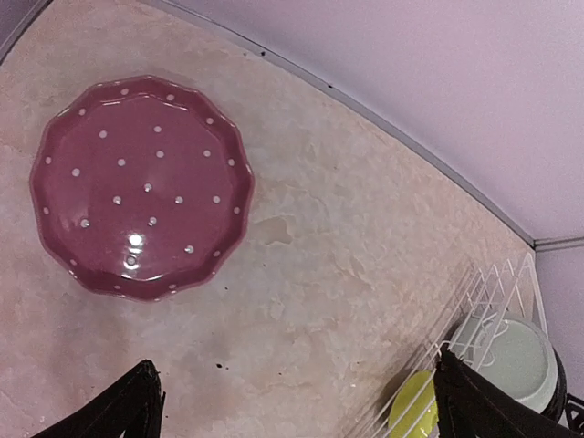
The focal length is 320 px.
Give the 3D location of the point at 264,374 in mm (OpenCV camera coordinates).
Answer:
(-28, 150, 289)

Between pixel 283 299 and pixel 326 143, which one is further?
pixel 326 143

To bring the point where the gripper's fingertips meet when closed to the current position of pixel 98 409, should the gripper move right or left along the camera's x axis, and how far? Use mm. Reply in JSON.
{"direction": "left", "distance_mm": 51}

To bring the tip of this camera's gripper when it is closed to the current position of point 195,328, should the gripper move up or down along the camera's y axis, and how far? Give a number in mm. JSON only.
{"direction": "down", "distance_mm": 45}

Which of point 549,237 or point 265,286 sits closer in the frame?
point 265,286

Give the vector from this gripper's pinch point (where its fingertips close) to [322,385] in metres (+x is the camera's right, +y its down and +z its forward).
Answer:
(0.031, 0.129, 0.224)

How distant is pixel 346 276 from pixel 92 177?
10.92 inches

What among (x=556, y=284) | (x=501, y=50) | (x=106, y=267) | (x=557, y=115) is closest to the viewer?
(x=106, y=267)

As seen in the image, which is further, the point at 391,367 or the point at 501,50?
the point at 391,367

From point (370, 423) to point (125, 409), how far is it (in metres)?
0.370

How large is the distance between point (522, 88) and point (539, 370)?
0.390 m

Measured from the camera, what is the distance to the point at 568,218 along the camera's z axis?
57.9cm

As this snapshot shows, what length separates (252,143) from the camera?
0.323 metres

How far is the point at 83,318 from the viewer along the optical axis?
216 mm

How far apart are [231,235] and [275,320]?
0.095m

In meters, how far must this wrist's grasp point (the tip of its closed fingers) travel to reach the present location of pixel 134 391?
0.050

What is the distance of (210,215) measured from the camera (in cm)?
27.7

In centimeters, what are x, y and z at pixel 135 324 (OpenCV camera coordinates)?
(-13.2, 8.8, 23.8)

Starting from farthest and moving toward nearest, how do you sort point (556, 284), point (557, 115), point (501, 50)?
point (556, 284), point (557, 115), point (501, 50)

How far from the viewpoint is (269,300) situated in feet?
1.000

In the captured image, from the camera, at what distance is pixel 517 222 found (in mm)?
682

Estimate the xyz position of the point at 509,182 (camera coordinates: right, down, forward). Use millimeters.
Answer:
(425, -72, 532)

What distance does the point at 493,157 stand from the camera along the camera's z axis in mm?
471

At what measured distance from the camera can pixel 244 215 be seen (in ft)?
0.931

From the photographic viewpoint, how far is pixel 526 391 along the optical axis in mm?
318

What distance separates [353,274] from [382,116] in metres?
0.249

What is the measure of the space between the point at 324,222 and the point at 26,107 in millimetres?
329
